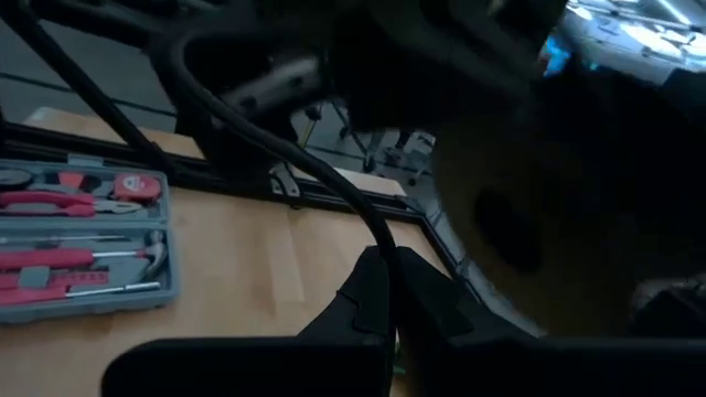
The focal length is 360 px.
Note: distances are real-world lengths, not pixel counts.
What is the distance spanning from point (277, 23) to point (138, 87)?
307.6 cm

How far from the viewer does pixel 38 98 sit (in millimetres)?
2039

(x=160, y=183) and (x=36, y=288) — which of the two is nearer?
(x=36, y=288)

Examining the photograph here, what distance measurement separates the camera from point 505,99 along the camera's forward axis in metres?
0.113

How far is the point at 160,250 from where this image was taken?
441 mm

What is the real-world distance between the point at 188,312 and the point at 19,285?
0.511ft

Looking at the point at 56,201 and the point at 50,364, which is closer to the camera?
the point at 50,364

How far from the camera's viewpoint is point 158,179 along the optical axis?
1.802 ft

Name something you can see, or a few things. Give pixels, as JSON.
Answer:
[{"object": "cord", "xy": [383, 250]}]

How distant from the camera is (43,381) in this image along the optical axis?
305 mm

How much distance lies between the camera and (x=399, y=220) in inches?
30.86

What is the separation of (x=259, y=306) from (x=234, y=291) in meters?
0.038

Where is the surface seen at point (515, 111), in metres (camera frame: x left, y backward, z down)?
(-0.051, -0.114, -0.028)

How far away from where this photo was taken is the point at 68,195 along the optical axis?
45.2 centimetres

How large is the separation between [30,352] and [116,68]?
10.230 ft

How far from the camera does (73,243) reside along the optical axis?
407 millimetres

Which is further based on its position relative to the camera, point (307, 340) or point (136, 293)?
point (136, 293)

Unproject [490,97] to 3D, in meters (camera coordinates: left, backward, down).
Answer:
(-0.043, -0.115, -0.033)
